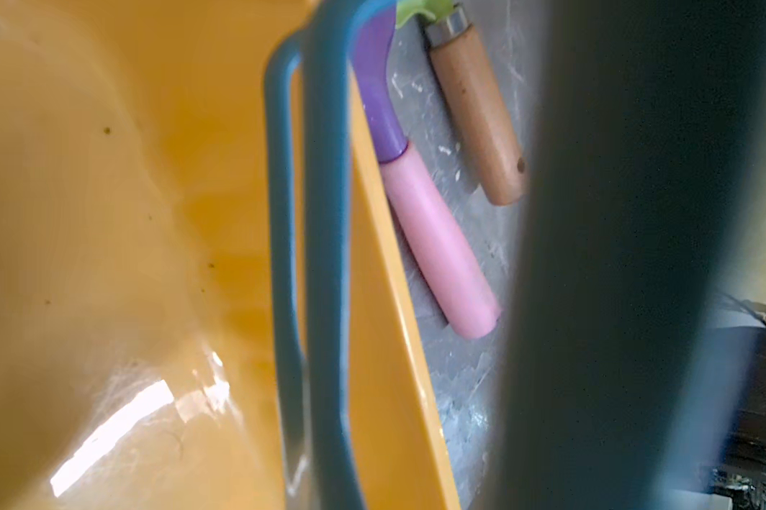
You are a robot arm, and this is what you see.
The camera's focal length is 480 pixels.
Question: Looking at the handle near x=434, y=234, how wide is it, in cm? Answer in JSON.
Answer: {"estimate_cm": 2.2}

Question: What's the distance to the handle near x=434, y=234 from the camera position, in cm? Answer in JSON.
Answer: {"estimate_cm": 19.9}

